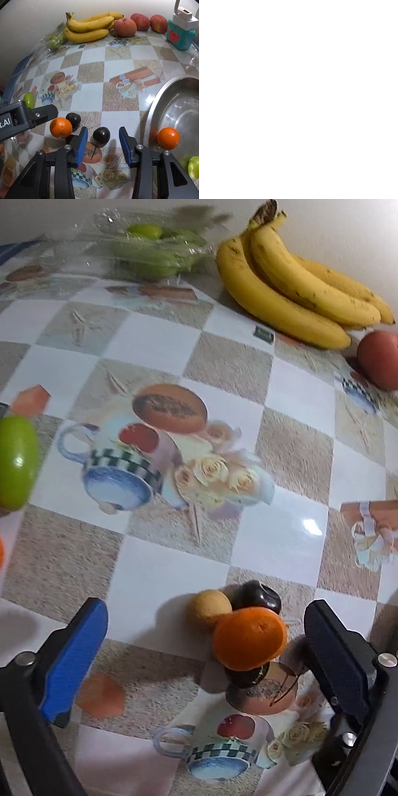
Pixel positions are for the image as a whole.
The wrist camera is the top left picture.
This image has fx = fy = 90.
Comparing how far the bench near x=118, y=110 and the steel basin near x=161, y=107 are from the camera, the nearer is the steel basin.
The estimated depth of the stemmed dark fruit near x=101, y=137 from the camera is 13 cm.
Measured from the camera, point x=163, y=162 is 5 cm away.
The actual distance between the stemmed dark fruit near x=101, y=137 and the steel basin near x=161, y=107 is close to 10 cm.
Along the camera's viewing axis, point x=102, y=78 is 19 cm out.
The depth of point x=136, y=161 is 6 cm.
